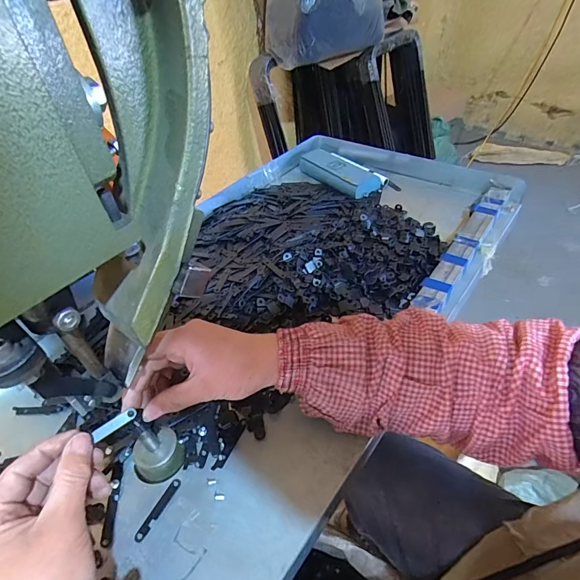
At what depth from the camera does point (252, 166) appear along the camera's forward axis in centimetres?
168.8

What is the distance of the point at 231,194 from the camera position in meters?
0.648

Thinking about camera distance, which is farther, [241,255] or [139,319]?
[241,255]

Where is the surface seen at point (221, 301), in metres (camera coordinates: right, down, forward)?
(-0.085, 0.014, 0.472)

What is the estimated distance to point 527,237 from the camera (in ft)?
5.969

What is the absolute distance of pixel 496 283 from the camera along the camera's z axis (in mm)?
1659

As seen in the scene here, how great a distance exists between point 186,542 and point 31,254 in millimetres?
260

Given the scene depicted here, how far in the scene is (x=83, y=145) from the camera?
0.170 meters

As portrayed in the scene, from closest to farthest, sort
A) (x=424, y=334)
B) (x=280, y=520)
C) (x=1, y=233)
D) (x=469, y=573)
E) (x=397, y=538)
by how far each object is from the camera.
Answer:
1. (x=1, y=233)
2. (x=280, y=520)
3. (x=424, y=334)
4. (x=469, y=573)
5. (x=397, y=538)

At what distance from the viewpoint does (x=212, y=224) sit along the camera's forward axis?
609 mm

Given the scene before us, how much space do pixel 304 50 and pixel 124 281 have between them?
1.297 meters

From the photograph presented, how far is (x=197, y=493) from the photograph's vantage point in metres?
0.332

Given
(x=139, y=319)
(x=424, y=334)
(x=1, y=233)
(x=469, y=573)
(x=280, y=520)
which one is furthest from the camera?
(x=469, y=573)

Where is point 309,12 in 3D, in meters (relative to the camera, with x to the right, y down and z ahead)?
(0.059, -0.831, 1.147)

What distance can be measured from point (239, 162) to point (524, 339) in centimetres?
147.7

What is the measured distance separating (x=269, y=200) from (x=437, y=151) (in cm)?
153.8

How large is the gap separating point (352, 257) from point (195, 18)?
361 millimetres

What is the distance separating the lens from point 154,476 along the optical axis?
0.345 m

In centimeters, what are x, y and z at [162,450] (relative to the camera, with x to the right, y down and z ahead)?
(-11.7, 14.8, 35.1)

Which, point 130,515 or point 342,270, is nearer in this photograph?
point 130,515

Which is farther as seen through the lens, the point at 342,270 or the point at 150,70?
the point at 342,270

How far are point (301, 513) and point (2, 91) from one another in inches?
13.09

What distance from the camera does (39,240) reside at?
0.556 ft
